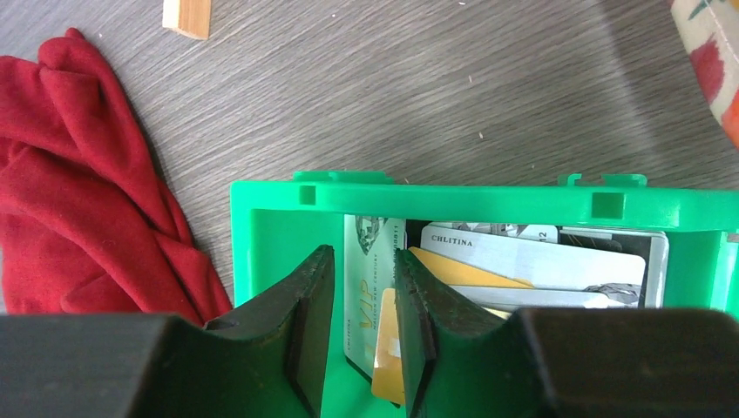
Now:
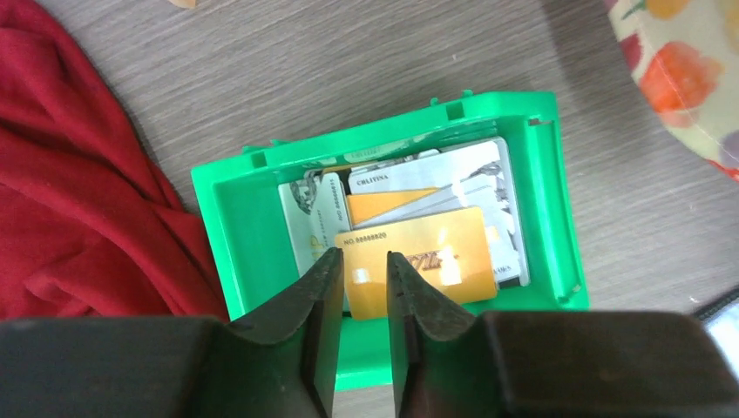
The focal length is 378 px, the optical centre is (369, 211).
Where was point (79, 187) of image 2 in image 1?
[89, 218]
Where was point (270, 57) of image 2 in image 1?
[272, 85]
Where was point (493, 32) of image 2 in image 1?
[522, 45]
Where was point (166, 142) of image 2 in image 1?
[182, 172]
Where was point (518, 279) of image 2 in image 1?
hidden
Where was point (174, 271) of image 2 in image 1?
[163, 308]
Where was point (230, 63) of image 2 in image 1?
[236, 93]
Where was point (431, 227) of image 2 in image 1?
hidden
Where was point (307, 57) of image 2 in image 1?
[306, 84]
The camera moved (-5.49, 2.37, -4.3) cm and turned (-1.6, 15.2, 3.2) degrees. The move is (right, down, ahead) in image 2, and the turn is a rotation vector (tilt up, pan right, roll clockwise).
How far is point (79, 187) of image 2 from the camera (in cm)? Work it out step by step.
Same point in image 1: (89, 218)
Lens distortion: small
Without the rotation = (89, 218) rotated by (1.6, -15.2, -3.2) degrees = (-109, 231)
Shift in x = -109 - 79 = -188 px
Pixels from centre = -109 - 369 = -478 px
Depth = (focal length * move right - pixels from centre * move ahead) / shift = (378 * (-5.49) - (-478) * (-4.3)) / (-188) = (-2075.22 - 2055.4) / (-188) = -4130.62 / (-188) = 22.0 cm
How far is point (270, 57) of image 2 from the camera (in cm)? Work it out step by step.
Same point in image 1: (272, 85)
Lens distortion: small
Without the rotation = (272, 85) rotated by (1.6, -15.2, -3.2) degrees = (144, 67)
Shift in x = 144 - 270 = -126 px
Pixels from centre = 144 - 369 = -225 px
Depth = (focal length * move right - pixels from centre * move ahead) / shift = (378 * (-5.49) - (-225) * (-4.3)) / (-126) = (-2075.22 - 967.5) / (-126) = -3042.72 / (-126) = 24.1 cm
